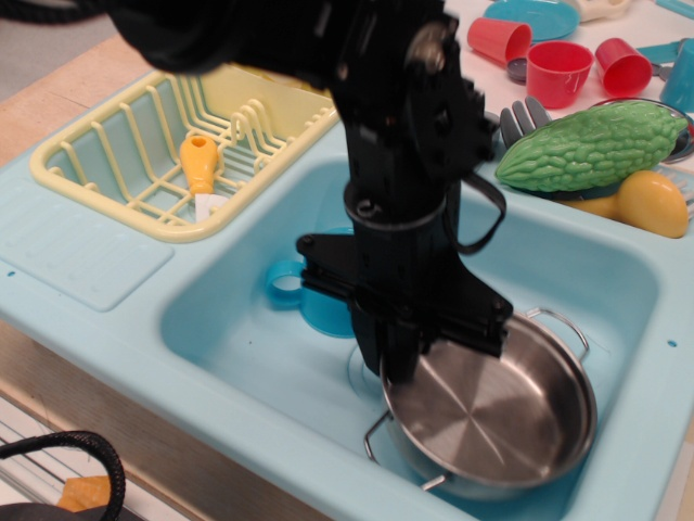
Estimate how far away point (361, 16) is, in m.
0.173
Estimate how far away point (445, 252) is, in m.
0.294
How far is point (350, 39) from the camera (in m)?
0.174
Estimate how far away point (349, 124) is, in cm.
23.6
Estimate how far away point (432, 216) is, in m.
0.248
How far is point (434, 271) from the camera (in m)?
0.288
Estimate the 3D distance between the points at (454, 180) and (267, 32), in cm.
10.5
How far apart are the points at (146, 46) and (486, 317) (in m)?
0.175
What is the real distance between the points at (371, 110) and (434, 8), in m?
0.054
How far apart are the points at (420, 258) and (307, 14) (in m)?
0.123
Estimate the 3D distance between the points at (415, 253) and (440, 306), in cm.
2.9
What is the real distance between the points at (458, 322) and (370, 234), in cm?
6.0
